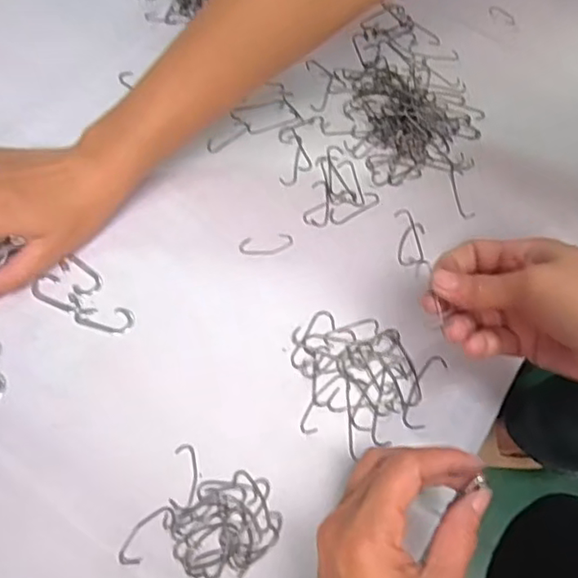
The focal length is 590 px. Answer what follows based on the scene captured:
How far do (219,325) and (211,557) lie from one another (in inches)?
5.41

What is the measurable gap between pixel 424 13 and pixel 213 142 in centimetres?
23.7

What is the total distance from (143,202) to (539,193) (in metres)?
0.29

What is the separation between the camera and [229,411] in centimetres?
35.4

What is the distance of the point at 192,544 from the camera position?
1.050 ft

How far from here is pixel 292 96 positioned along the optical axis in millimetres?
472

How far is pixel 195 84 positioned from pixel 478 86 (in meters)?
0.27

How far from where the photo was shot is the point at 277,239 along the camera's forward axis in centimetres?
41.2

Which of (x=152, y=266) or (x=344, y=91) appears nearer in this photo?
(x=152, y=266)

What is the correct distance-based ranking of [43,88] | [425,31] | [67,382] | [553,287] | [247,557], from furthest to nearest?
[425,31] → [43,88] → [67,382] → [247,557] → [553,287]

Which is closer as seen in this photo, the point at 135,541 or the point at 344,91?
the point at 135,541

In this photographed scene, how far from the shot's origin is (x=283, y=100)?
46.9 centimetres

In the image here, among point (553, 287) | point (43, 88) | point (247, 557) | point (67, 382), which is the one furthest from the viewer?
point (43, 88)

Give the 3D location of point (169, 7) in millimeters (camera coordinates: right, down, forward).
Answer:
(-102, -241, 502)

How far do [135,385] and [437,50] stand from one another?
1.234ft

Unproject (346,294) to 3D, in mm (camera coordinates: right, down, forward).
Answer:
(39, 4, 396)

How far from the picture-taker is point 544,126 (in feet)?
1.55

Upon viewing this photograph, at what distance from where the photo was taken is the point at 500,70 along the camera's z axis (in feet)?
1.65

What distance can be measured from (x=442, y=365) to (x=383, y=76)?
0.25 meters

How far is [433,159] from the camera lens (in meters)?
0.45

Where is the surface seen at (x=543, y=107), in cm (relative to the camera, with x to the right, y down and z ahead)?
(21.0, -15.0, 48.5)

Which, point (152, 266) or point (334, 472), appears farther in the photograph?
point (152, 266)

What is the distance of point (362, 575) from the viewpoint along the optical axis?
0.813 feet
